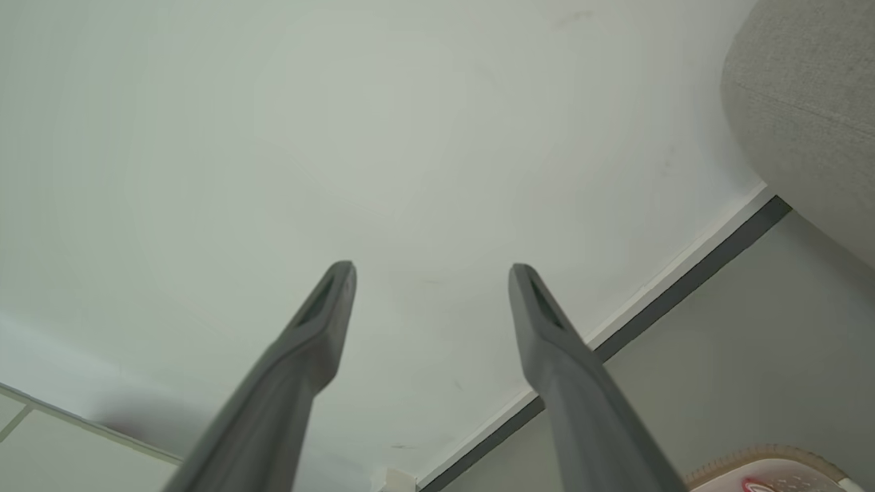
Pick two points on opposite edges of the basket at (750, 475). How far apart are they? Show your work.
Actual size ≈ 12.8 cm
Endpoints: (689, 475), (845, 475)
Size in pixels = 845 - 689 = 156 px
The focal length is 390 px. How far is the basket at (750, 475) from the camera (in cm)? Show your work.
Depth = focal length * actual size / size in pixels = 390 * 12.8 / 156 = 32.0 cm
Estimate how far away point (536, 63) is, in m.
0.482
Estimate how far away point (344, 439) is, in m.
0.959
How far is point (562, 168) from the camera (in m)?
0.554
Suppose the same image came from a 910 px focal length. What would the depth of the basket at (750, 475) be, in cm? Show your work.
Depth = focal length * actual size / size in pixels = 910 * 12.8 / 156 = 74.7 cm
